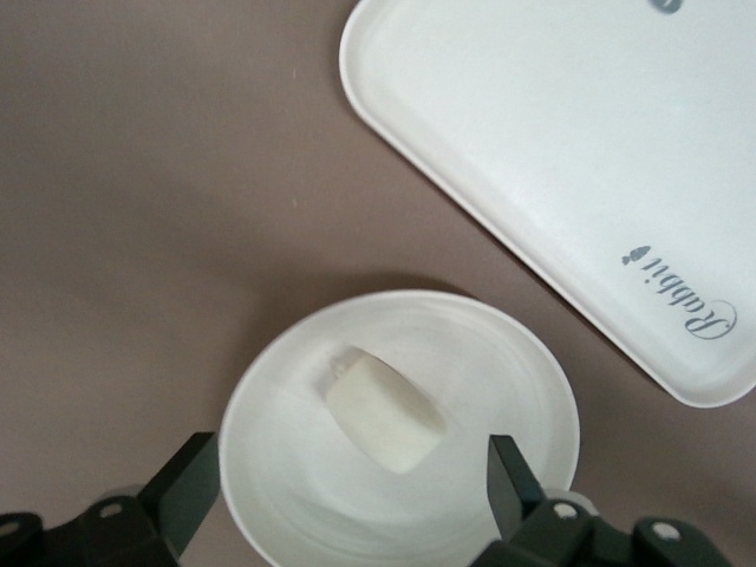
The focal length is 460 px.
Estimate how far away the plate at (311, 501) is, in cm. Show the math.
Real size ≈ 19.6 cm
Edges: (221, 428), (578, 428)
Size in pixels = 578 - 221 = 357 px
Depth = focal length · real size / size in pixels = 460 · 19.6 / 357 = 25.3 cm
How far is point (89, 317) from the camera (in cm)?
24.1
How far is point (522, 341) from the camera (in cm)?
24.4
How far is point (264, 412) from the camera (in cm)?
25.2
